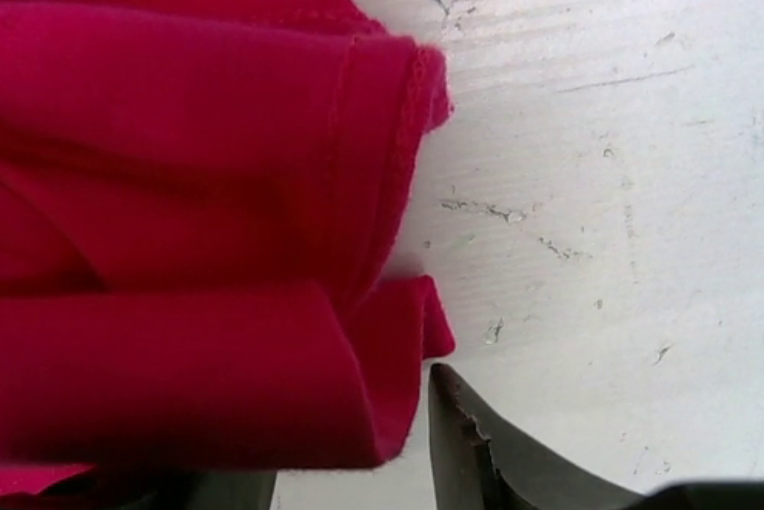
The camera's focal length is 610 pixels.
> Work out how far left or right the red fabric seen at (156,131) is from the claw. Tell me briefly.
0.9 inches to the left.
